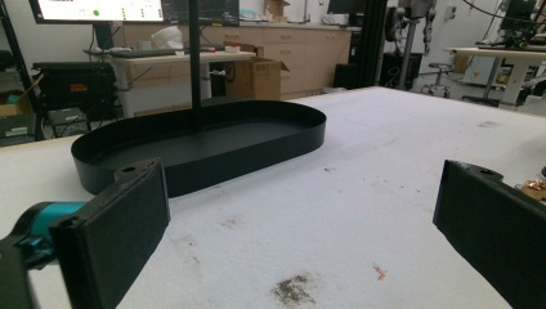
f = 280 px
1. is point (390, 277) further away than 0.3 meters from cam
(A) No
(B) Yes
(A)
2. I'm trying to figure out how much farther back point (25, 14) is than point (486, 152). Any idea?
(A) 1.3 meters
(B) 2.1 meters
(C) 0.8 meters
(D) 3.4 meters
(B)
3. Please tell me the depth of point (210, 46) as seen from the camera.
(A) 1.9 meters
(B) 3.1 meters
(A)
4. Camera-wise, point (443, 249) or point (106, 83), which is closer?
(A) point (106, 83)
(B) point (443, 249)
(B)
